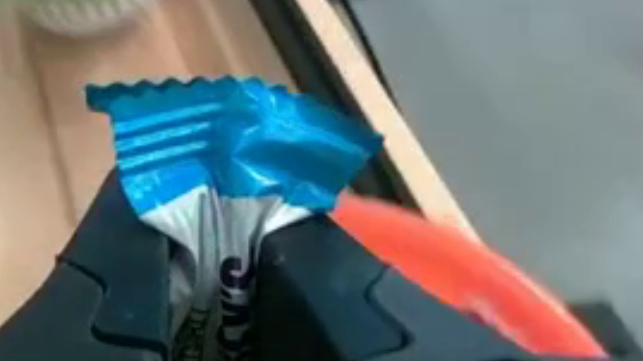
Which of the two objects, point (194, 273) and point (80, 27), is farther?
point (80, 27)

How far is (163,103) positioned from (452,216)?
0.302m

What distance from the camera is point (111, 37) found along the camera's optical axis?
460 millimetres

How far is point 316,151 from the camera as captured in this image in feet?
0.308

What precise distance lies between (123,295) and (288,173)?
30mm

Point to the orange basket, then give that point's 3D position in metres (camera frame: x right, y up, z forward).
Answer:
[467,288], at (0.038, -0.029, 0.235)

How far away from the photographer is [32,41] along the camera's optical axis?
459 millimetres

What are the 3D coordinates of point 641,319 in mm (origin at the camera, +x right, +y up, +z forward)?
(449, -193, 1281)

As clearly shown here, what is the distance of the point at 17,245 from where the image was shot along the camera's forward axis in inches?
14.98

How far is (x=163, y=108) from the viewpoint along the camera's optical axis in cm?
9.2

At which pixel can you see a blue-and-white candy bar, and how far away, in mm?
(223,154), 91 mm

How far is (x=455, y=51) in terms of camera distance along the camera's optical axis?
157.1 cm

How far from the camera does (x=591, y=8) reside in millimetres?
1640

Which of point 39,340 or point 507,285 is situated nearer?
point 39,340

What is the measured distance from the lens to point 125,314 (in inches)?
2.58

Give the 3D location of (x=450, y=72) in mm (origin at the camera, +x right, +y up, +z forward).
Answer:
(235, 206, 1543)

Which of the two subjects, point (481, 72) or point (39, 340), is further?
point (481, 72)

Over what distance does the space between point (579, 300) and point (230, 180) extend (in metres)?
1.273
